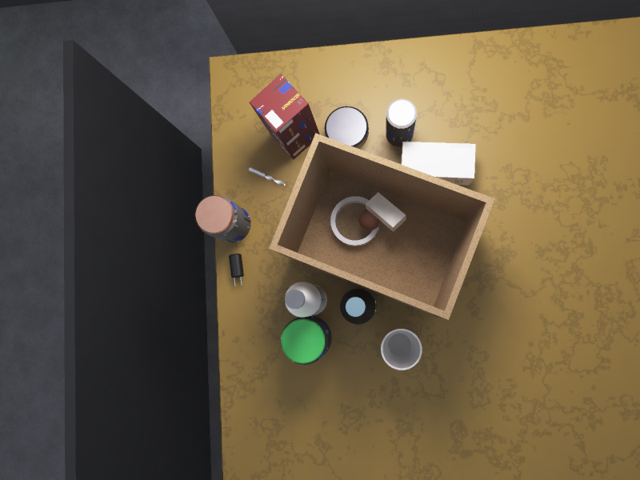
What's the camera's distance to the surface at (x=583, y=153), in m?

Judging by eye, the surface at (x=583, y=153) is 1.126 m from the camera.

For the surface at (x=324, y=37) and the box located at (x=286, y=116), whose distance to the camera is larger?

Of the surface at (x=324, y=37) and the box located at (x=286, y=116), the one with the larger depth is the surface at (x=324, y=37).

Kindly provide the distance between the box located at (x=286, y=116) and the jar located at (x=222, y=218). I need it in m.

The segment joining the box located at (x=286, y=116) and the jar located at (x=222, y=218) has a length of 0.210 m.

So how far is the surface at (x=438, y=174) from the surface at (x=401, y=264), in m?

The surface at (x=438, y=174) and the surface at (x=401, y=264) sit about 0.184 m from each other.

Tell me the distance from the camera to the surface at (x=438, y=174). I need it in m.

The photo places the surface at (x=438, y=174) at a depth of 1.085 m.

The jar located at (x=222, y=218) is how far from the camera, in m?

The camera depth at the jar located at (x=222, y=218) is 1.041 m.

